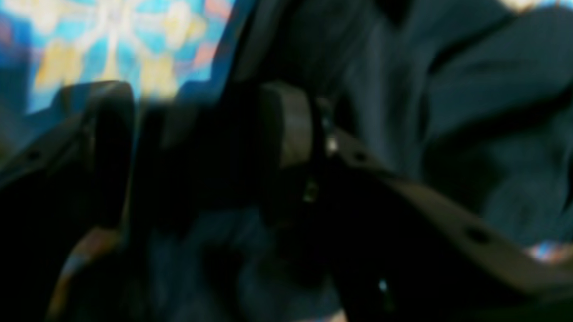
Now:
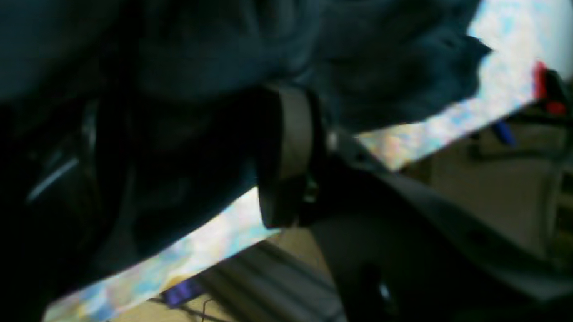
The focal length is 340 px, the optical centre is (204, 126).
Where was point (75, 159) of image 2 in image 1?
on the gripper
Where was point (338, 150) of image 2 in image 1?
on the gripper
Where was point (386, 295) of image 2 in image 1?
on the gripper
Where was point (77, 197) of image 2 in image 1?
on the gripper
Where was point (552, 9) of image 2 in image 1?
out of view
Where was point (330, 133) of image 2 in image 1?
on the gripper
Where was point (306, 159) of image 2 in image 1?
on the gripper
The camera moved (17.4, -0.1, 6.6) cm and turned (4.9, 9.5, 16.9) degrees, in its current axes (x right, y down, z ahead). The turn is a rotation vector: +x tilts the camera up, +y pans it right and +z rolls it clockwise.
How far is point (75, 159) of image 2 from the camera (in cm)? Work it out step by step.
Same point in image 1: it moves with the camera, so can't triangulate
Depth by eye ≈ 8.2 cm
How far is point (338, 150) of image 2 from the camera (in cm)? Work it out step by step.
Same point in image 1: it moves with the camera, so can't triangulate
Depth by eye ≈ 8.2 cm
